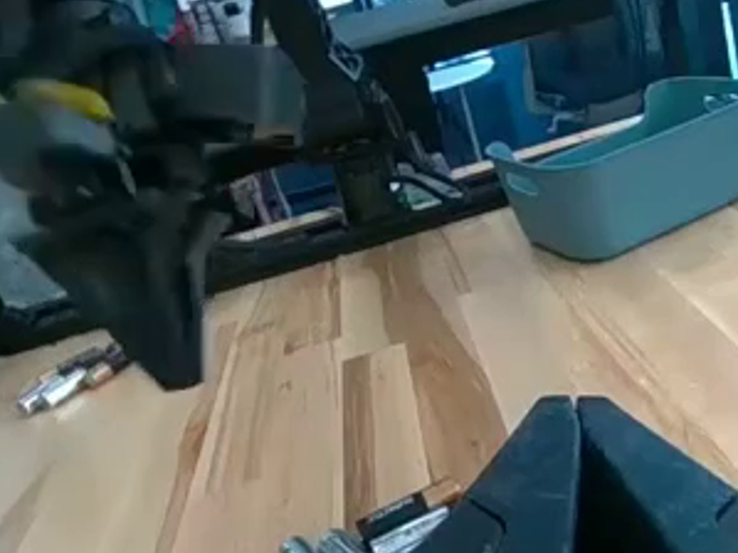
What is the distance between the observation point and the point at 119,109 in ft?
1.087

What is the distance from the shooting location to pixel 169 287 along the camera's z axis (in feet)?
1.076

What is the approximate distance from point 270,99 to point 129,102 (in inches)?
2.08

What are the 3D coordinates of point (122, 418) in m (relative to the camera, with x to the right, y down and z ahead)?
(-0.163, 0.097, 0.578)

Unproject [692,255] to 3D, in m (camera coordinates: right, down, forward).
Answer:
(0.223, -0.015, 0.527)

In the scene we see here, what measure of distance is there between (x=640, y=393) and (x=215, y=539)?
22.5 centimetres

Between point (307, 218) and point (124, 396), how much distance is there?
0.985 ft

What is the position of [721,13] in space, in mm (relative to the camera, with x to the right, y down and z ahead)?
(1471, -1104, 3177)

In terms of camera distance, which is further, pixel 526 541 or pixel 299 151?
pixel 299 151

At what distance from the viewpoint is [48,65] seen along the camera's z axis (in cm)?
33.1

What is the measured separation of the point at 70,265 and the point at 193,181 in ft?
0.210

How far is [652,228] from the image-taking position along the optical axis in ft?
1.828

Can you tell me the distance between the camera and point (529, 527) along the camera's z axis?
67 millimetres

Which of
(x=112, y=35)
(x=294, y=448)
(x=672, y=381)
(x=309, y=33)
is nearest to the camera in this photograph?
(x=112, y=35)

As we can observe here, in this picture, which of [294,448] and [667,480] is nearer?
[667,480]

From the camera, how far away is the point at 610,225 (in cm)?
54.3

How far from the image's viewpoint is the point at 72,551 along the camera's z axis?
0.443 m

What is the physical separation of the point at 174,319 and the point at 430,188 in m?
0.478

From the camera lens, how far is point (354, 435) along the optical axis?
17.96 inches

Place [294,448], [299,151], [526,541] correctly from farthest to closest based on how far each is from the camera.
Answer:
[299,151], [294,448], [526,541]

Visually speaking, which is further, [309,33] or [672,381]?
[309,33]

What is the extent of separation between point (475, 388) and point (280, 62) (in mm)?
216

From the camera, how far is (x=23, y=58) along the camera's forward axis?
334 mm
